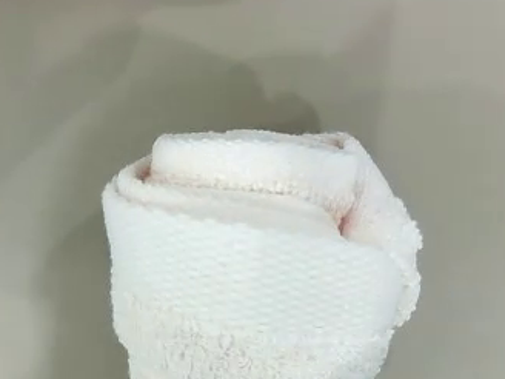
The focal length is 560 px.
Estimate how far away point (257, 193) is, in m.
0.103
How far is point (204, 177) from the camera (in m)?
0.104
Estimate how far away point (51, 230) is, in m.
0.172
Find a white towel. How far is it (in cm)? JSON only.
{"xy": [267, 247], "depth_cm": 9.4}
